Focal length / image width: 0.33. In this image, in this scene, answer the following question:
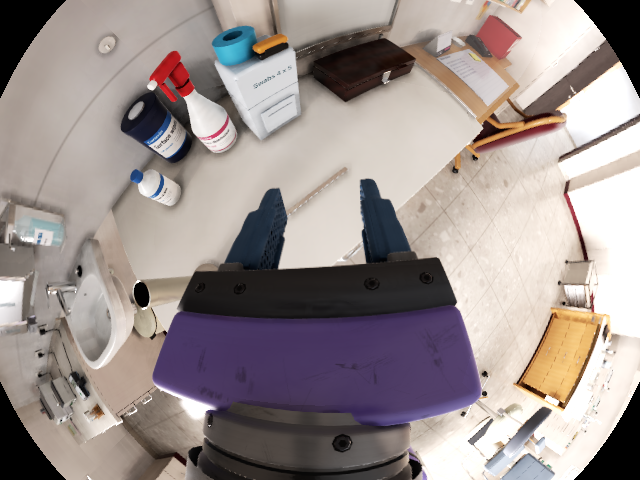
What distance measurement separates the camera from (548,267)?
1383mm

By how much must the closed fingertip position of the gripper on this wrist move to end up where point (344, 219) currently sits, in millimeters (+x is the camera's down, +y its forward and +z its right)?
(-18, 336, 56)

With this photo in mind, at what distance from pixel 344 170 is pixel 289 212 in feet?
0.553

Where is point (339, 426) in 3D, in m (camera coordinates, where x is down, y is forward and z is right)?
(0.038, 0.031, 0.004)

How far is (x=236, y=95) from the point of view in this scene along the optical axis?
354 mm

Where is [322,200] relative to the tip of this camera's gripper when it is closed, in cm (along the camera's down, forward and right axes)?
(-6.4, 34.0, 0.5)

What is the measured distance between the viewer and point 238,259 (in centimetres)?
9.2

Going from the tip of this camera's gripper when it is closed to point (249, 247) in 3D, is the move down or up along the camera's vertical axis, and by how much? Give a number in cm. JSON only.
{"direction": "down", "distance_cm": 3.3}

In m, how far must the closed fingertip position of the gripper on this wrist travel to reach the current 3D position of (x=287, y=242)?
0.339

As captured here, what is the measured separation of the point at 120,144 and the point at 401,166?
0.797 metres

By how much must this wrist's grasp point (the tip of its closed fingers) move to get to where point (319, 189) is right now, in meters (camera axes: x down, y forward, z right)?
(-0.090, 0.337, -0.002)

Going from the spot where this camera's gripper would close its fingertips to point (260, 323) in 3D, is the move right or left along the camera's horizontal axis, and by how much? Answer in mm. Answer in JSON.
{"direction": "left", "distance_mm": 18}

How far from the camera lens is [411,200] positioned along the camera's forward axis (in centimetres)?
141.9

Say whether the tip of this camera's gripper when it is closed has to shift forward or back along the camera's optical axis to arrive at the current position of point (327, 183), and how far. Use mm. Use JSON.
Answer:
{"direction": "forward", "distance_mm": 338}

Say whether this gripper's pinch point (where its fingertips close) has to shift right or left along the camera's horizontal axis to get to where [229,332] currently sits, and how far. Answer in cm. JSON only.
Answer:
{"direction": "left", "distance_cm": 2.7}

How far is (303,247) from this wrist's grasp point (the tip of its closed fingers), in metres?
0.334

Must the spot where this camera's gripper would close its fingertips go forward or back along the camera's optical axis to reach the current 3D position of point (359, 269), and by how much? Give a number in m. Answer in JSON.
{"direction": "back", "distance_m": 0.084}

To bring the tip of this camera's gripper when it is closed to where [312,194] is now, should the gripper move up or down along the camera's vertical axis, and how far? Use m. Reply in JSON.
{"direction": "up", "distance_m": 0.077}

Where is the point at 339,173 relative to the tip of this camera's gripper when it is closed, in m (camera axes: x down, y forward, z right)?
(-0.132, 0.341, 0.046)
